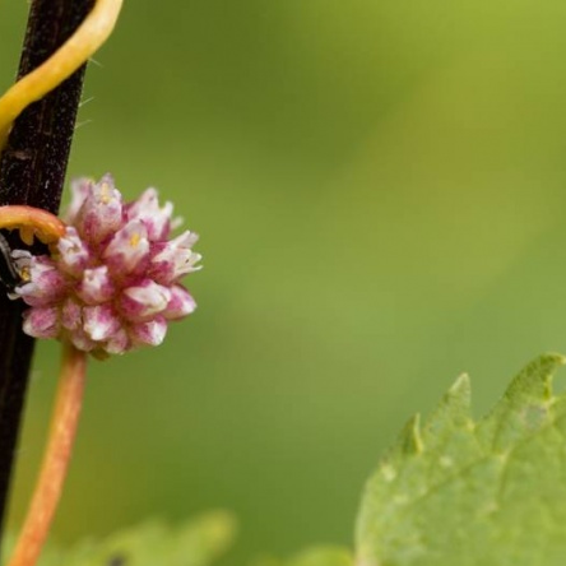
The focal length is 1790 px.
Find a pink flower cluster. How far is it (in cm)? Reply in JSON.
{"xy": [110, 273], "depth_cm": 10.9}
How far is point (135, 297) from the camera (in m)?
0.109
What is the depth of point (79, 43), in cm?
10.7
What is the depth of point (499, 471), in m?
0.106
